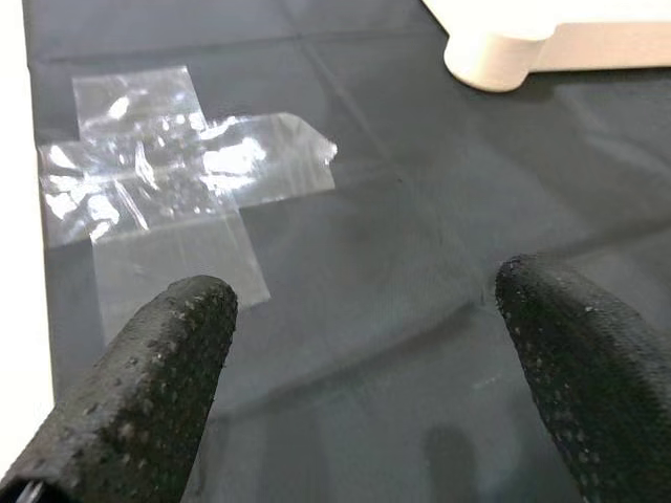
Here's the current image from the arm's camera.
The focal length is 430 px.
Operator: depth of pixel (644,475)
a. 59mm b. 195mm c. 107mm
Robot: a
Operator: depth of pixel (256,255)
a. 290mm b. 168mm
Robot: b
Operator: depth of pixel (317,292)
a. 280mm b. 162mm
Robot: b
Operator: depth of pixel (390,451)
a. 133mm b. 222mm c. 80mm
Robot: a
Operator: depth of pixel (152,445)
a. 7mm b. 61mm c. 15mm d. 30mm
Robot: b
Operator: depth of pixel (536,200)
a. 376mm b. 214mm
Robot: b
